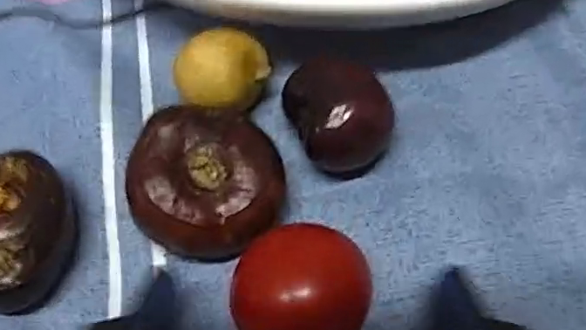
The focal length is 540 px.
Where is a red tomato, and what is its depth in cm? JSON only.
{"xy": [300, 292], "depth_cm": 10.8}
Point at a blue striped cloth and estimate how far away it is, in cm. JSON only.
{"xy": [567, 125], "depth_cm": 15.7}
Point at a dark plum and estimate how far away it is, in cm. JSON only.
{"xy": [337, 115], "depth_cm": 13.9}
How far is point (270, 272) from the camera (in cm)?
11.0
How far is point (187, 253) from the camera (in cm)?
13.2
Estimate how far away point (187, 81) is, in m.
0.150
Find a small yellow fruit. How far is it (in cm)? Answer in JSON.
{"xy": [220, 68], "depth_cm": 14.9}
